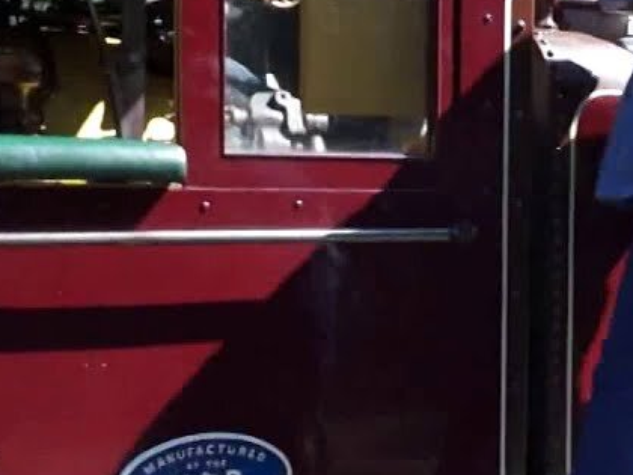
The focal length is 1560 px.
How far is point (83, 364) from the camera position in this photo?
241cm

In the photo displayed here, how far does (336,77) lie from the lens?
8.70ft

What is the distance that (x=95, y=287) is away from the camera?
7.89 ft

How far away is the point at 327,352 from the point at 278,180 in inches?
11.6

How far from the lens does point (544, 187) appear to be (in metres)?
2.80

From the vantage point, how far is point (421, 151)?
2.68 metres

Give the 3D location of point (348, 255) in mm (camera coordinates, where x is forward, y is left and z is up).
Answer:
(2596, -54, -30)

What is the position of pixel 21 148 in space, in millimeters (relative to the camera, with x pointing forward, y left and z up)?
(2291, 407, 123)

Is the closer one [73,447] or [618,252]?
[73,447]

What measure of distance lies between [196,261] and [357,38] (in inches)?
19.2

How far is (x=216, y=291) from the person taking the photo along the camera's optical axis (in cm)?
249

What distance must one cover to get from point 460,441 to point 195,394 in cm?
50

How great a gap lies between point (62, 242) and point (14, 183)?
0.36 ft

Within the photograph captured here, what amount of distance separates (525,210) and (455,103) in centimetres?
23

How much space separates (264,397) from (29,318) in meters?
0.40

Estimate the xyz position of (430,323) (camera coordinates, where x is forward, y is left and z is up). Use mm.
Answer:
(2668, -193, -147)

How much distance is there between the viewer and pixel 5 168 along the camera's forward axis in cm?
228

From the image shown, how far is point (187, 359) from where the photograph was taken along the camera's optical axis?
248 centimetres

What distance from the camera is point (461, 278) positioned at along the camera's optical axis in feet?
8.82
